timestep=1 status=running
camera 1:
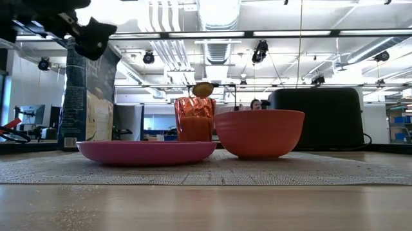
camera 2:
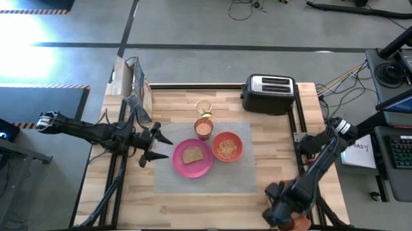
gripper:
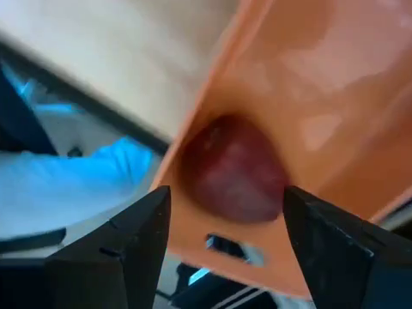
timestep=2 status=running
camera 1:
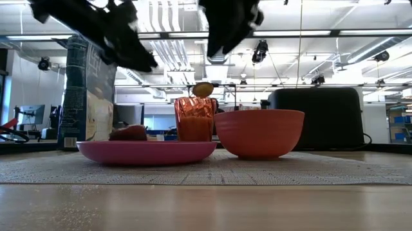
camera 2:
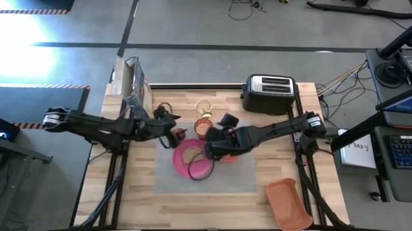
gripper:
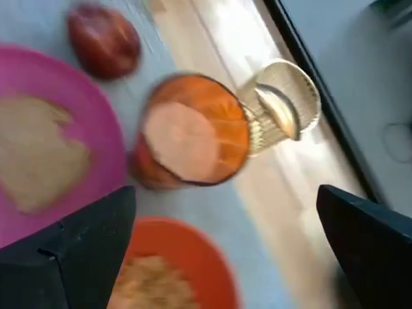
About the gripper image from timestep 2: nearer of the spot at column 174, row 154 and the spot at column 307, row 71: spot at column 174, row 154
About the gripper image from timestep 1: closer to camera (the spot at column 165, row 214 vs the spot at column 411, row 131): spot at column 165, row 214
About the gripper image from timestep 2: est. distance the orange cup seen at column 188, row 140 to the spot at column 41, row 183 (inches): 5.3
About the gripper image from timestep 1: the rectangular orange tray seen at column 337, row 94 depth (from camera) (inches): 7.2
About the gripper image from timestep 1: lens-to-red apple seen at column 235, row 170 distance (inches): 6.5
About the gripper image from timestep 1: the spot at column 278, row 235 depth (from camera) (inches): 7.8
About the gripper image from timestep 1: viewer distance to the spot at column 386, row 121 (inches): 7.3
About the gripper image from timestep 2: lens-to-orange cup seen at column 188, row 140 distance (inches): 9.6
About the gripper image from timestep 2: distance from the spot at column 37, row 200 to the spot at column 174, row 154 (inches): 4.9
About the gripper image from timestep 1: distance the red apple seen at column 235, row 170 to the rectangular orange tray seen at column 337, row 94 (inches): 3.4
